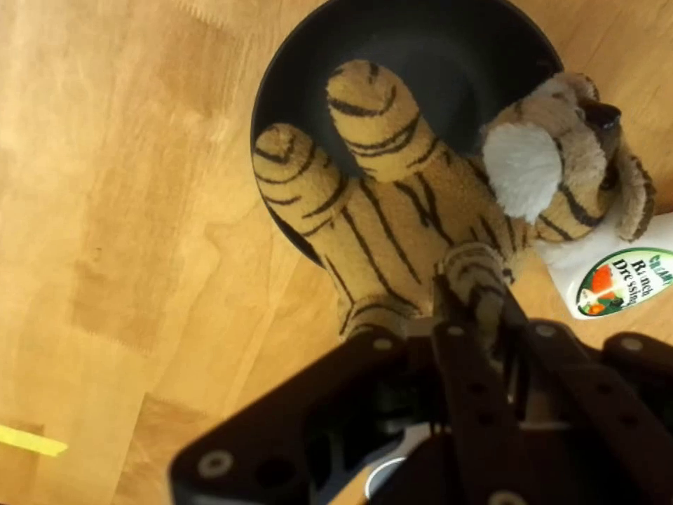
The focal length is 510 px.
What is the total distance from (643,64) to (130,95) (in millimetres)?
324

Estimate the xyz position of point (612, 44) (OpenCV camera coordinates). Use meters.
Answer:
(0.166, -0.125, 0.298)

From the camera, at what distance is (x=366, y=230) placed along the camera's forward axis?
0.555 ft

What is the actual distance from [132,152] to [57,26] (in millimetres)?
85

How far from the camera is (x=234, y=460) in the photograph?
8.6 cm

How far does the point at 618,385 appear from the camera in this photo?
0.310 ft

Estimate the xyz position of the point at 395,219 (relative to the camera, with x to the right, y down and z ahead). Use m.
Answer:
(0.020, -0.011, 0.168)

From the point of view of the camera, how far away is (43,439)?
53.7 centimetres

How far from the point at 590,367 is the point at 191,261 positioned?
0.350 meters

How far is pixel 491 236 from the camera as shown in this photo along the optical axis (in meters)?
0.165

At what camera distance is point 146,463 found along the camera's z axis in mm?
545

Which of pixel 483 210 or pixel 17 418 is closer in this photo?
pixel 483 210

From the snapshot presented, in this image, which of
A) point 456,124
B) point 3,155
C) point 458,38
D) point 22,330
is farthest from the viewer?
point 22,330

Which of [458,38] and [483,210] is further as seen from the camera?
[458,38]

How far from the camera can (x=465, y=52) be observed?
293 millimetres

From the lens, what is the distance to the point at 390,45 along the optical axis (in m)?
0.301

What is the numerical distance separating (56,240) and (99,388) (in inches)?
6.16

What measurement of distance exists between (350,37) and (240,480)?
10.14 inches

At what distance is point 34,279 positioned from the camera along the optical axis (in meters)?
0.434

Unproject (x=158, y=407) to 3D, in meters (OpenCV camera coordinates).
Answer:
(-0.167, 0.146, 0.500)

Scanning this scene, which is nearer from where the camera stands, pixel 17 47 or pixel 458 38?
pixel 458 38

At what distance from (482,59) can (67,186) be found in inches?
11.81

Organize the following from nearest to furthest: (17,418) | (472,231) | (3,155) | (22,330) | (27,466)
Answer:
(472,231)
(3,155)
(22,330)
(17,418)
(27,466)
